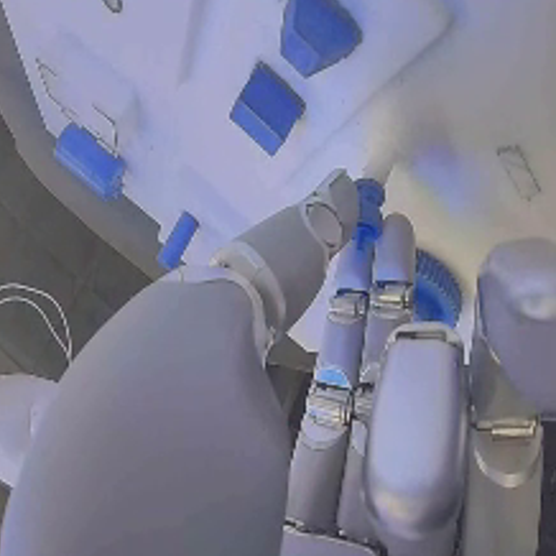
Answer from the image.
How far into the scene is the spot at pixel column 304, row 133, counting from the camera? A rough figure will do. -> ~14 centimeters
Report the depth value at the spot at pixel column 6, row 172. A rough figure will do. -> ~113 centimeters
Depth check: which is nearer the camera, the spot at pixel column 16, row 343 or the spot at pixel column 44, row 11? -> The spot at pixel column 44, row 11
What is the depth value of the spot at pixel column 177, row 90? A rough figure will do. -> ~17 centimeters
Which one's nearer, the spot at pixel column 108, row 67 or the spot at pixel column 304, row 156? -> The spot at pixel column 304, row 156
